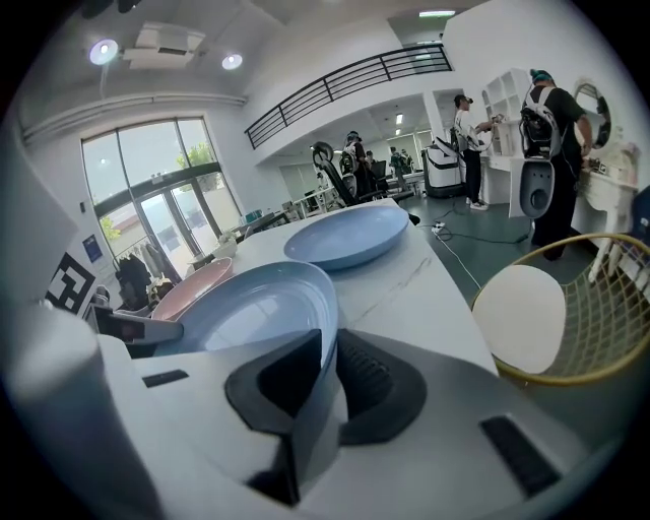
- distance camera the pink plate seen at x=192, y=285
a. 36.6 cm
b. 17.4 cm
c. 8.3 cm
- a
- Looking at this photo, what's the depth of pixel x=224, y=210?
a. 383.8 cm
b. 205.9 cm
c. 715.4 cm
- a
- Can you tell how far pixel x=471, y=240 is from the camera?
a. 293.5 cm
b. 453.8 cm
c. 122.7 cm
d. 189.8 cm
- c
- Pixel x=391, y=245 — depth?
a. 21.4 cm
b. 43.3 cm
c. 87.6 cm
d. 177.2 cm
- a
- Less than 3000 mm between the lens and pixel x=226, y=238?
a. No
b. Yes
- b
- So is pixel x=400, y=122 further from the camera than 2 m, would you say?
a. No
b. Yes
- b
